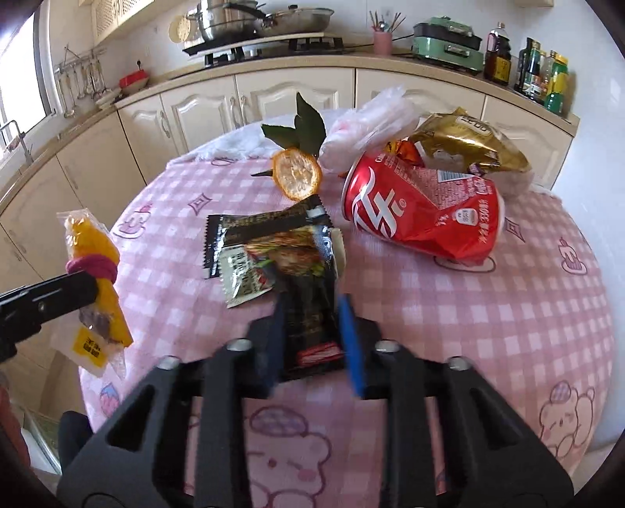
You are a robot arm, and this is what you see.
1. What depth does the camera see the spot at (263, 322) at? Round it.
9cm.
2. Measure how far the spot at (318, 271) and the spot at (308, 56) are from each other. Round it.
70cm.
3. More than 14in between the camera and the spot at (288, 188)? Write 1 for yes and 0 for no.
0
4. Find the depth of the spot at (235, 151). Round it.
27cm.
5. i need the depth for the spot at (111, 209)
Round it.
96cm.
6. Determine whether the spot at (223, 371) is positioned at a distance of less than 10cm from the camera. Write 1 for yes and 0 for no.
1
